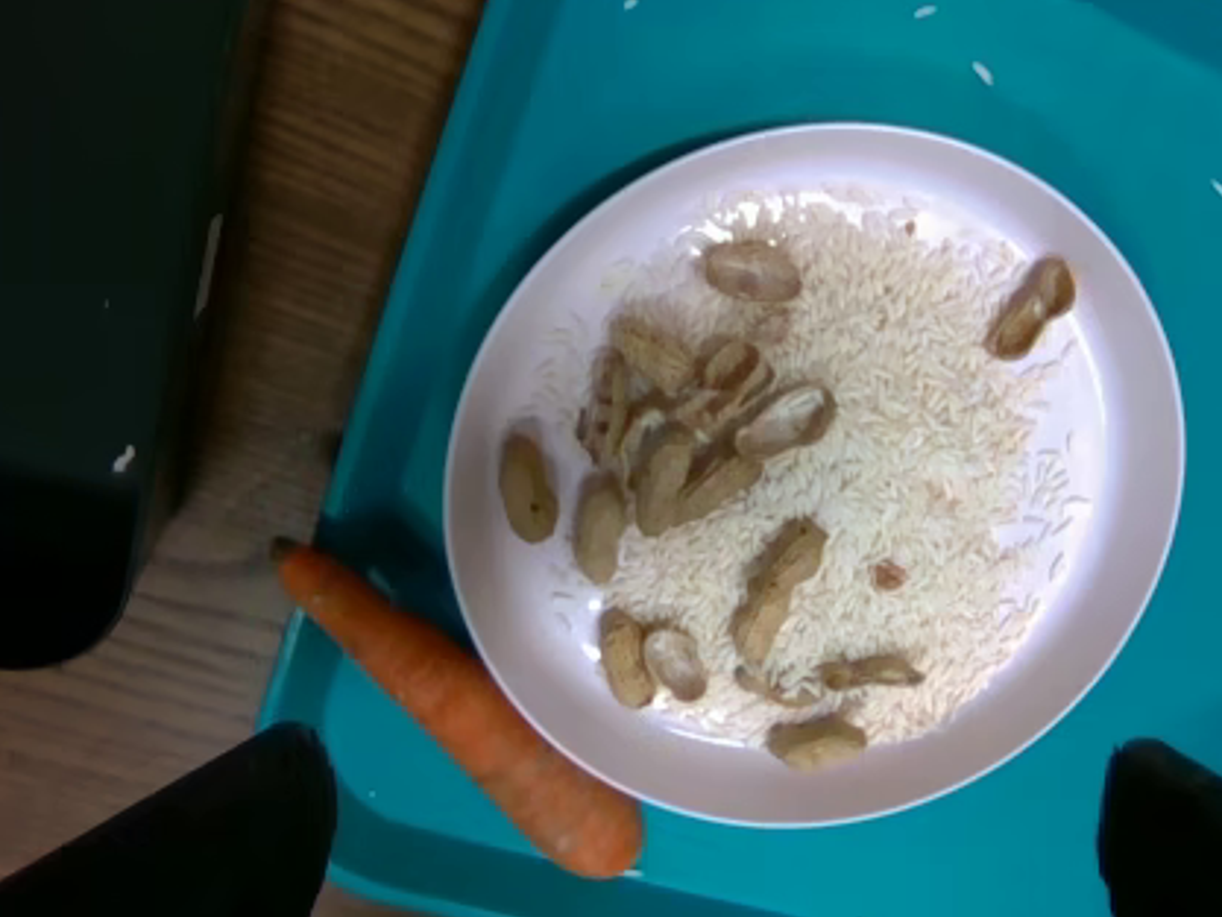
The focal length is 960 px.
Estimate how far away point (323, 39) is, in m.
0.21
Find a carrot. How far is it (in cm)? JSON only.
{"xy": [578, 818], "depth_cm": 24.6}
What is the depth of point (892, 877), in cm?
30.1
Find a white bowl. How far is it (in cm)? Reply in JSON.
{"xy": [707, 777], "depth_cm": 26.3}
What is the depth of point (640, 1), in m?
0.21
